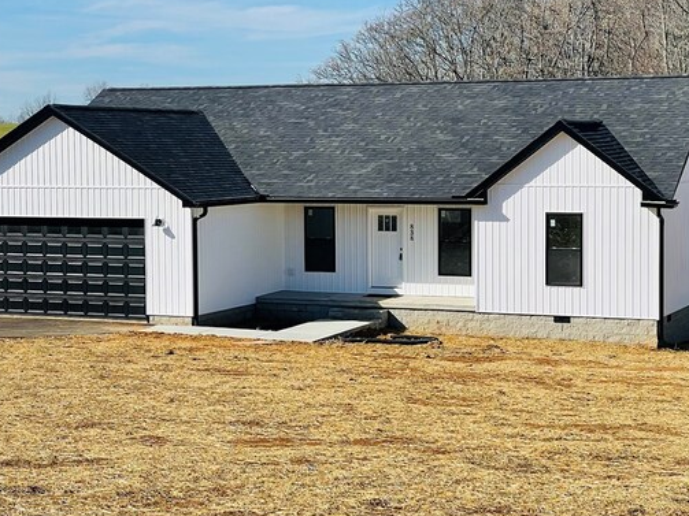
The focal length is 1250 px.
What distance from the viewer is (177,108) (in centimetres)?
3166

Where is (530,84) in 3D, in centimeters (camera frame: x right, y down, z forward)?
(437, -408, 2929)

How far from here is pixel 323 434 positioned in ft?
49.0

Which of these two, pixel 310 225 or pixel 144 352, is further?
pixel 310 225

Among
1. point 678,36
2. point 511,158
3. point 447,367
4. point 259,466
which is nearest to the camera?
point 259,466

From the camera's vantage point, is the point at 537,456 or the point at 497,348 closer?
the point at 537,456

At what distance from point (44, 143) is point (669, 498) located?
1795 centimetres

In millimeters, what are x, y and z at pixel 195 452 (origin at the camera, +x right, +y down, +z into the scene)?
(-1655, 2157, 13967)

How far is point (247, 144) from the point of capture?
97.0 feet

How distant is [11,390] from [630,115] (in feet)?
48.3

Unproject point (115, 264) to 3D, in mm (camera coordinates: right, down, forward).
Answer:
(-4758, 142, 26215)

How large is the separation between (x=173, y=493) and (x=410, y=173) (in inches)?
617

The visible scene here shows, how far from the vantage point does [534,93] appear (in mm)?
28812

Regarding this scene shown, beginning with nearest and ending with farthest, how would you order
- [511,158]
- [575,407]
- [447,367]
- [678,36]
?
[575,407]
[447,367]
[511,158]
[678,36]

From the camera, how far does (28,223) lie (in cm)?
2696

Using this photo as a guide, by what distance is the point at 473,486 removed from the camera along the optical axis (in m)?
12.4

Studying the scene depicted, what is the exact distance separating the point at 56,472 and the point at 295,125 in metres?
18.1

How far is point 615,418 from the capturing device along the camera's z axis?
1624 cm

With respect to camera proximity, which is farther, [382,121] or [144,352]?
[382,121]

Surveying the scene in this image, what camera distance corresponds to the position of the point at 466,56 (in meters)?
60.4

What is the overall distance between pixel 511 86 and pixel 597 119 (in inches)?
125

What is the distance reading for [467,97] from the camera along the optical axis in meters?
29.5

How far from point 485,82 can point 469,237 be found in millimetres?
5226
